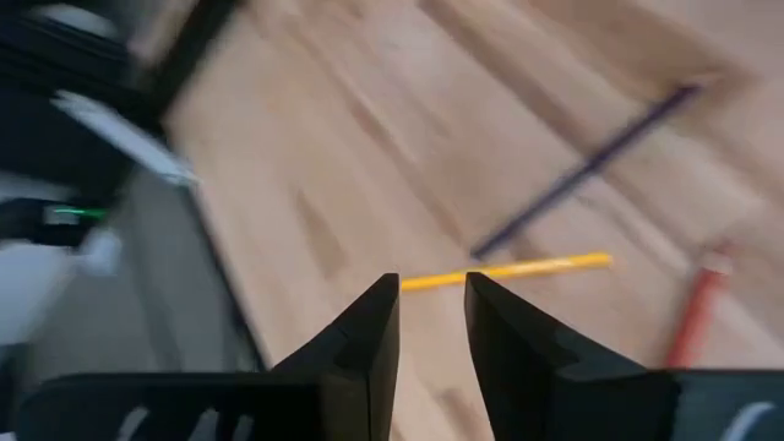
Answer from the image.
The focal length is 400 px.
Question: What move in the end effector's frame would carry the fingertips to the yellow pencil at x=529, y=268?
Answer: Right by 7.3 cm; down by 6.2 cm; forward by 13.2 cm

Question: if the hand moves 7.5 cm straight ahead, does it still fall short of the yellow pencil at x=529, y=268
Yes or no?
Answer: Yes

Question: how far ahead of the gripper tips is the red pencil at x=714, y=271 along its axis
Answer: About 8.8 cm

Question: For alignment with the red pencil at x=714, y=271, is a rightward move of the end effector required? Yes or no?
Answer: Yes

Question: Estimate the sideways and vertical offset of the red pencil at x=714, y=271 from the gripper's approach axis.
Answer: Right by 15.4 cm; down by 4.1 cm

